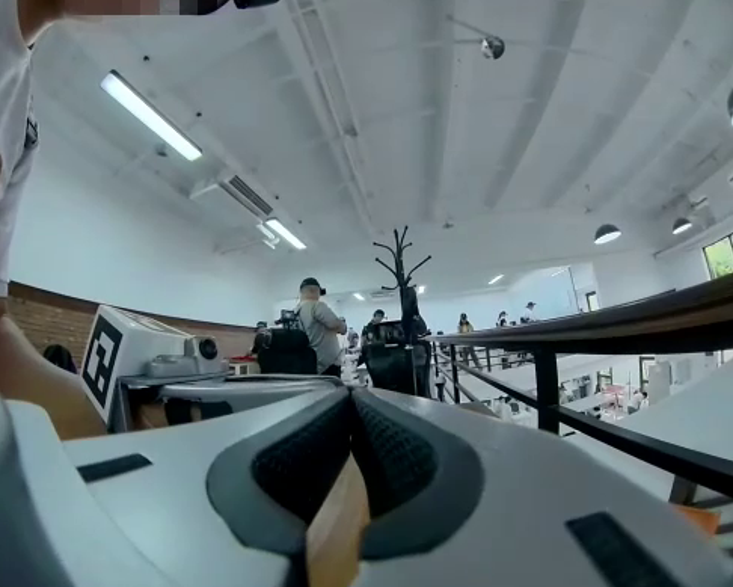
The point at (487, 121) and the point at (346, 485): which of them is farther from the lens?
[A] the point at (346, 485) [B] the point at (487, 121)

B

I'd like to know the distance between the point at (448, 133) and the point at (522, 129).
[A] 248 centimetres [B] 663 centimetres [C] 152 centimetres [D] 406 centimetres

C

Estimate the camera's range to the point at (522, 129).
[A] 294 centimetres [B] 71 centimetres [C] 145 centimetres

A

In terms of depth, which comes first from the camera: the point at (448, 133) or the point at (421, 80)?
[A] the point at (448, 133) [B] the point at (421, 80)

B

